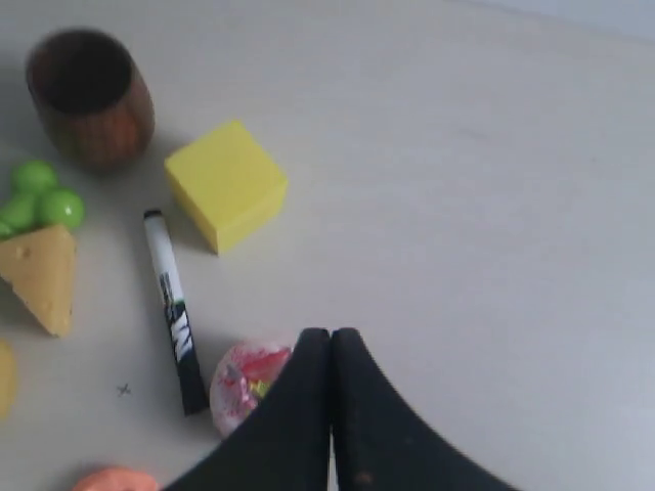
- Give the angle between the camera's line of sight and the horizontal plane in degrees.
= 73
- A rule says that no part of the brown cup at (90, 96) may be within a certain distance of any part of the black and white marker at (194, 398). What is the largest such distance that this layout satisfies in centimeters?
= 3.5
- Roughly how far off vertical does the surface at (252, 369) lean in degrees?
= 71
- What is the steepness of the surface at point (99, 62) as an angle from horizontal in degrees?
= 71
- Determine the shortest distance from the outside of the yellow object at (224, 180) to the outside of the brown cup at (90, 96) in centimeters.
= 3.4
